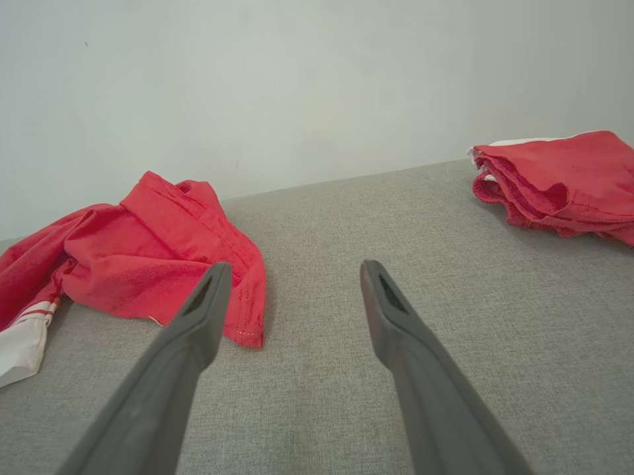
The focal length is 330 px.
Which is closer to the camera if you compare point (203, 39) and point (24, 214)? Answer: Point (203, 39).
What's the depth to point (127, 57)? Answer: 51.9 cm.
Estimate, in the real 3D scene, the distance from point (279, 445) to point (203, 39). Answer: 56.9 cm.
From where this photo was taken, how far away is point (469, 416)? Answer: 6.3 cm.
